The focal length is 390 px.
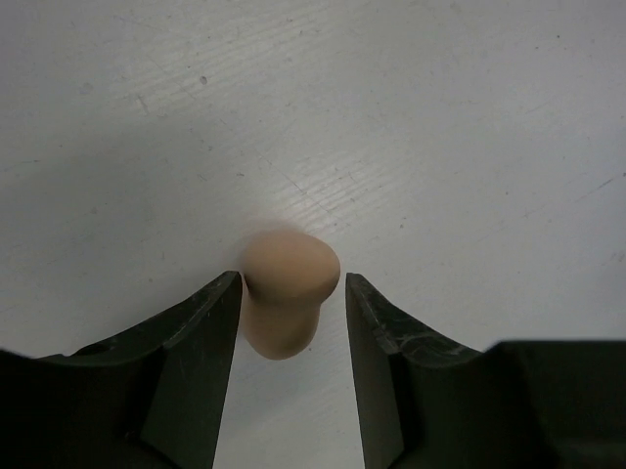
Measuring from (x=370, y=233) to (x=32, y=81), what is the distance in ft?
0.477

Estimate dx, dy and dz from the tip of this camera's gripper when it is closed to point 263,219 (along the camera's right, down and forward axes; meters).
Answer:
(-0.013, -0.025, 0.018)

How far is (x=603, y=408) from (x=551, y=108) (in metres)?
0.216

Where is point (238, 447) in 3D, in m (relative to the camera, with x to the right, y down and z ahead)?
(-0.034, 0.106, 0.193)

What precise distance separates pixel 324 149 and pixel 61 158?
102 mm

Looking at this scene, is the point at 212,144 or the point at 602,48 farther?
the point at 602,48

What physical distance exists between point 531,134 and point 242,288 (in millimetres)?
170

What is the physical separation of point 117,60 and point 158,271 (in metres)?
0.081

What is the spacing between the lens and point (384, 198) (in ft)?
0.600

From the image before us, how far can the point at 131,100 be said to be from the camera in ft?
0.459

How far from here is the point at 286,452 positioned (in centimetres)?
20.3

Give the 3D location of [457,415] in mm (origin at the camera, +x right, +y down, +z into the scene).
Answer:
(19, 22, 47)

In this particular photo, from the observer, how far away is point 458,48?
0.575ft

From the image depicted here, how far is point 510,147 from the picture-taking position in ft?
0.651

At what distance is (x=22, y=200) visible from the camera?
5.40 inches

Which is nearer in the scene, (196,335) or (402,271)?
(196,335)

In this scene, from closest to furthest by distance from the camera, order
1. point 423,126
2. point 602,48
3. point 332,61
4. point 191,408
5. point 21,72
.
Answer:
point 191,408 < point 21,72 < point 332,61 < point 423,126 < point 602,48

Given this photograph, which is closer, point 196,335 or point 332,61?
point 196,335

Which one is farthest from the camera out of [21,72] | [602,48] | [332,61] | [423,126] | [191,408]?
[602,48]

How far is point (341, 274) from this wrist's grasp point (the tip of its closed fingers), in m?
0.043

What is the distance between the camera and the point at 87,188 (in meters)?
0.143

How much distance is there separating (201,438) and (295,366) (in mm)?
98

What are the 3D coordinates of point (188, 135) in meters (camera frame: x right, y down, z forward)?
(-0.046, -0.040, 0.149)

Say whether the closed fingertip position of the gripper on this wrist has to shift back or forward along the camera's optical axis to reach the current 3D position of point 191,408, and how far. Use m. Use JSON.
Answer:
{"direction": "back", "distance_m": 0.061}

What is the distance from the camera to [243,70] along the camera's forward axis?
0.149 m

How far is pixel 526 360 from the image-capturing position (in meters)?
0.033

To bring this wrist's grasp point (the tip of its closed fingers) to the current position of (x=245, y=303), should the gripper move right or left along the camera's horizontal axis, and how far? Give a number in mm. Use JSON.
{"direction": "left", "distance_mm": 18}
